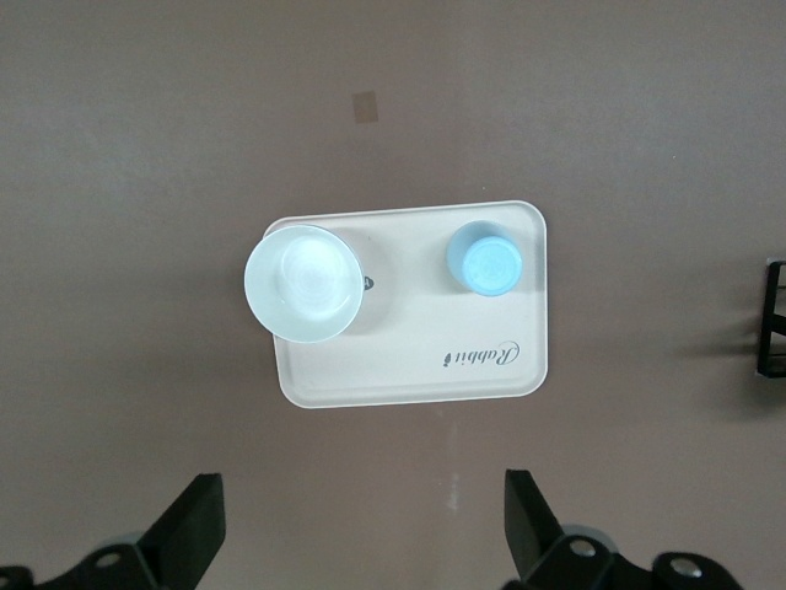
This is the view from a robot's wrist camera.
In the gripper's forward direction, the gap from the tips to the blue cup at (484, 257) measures 274 mm.
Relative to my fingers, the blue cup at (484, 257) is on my right.
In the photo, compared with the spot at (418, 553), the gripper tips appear higher.
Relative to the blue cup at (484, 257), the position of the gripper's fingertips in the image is lower.
